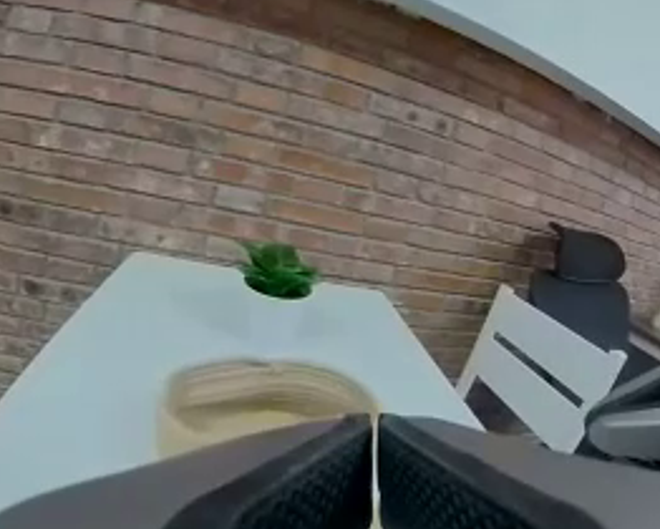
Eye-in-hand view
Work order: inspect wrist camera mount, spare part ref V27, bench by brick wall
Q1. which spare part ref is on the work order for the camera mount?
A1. The spare part ref is V27.

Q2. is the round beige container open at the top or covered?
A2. It's open at the top.

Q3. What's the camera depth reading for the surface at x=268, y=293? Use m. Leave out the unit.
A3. 0.569

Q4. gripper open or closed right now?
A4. closed, or very nearly

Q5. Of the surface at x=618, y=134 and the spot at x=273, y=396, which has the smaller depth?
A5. spot at x=273, y=396

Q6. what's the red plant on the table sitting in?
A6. plant is green, in a white pot

